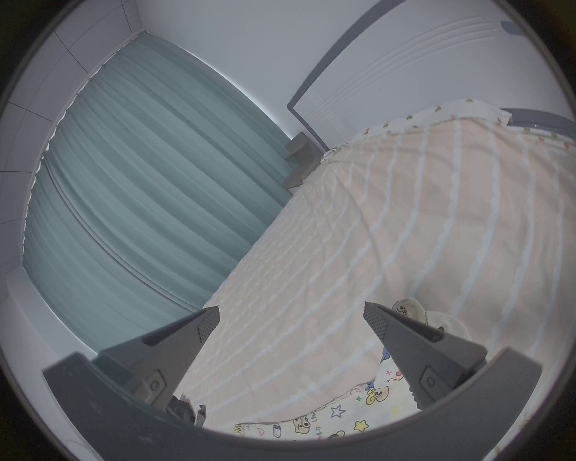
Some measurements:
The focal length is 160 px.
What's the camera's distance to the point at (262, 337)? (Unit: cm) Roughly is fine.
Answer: 40 cm
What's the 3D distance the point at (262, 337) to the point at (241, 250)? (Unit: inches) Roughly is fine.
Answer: 37 in
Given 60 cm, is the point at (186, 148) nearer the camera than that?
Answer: No
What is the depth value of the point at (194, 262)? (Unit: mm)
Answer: 1151 mm
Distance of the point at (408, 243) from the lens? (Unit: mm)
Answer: 256 mm
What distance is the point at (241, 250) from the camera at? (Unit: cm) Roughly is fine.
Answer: 128 cm
